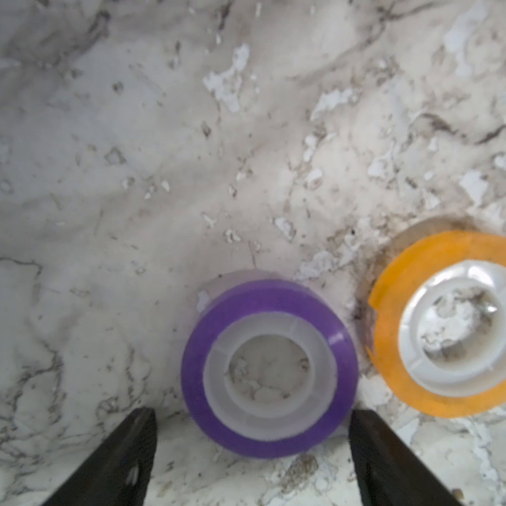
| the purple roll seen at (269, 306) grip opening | 2.0 in |
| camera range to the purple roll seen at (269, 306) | 3.2 in |
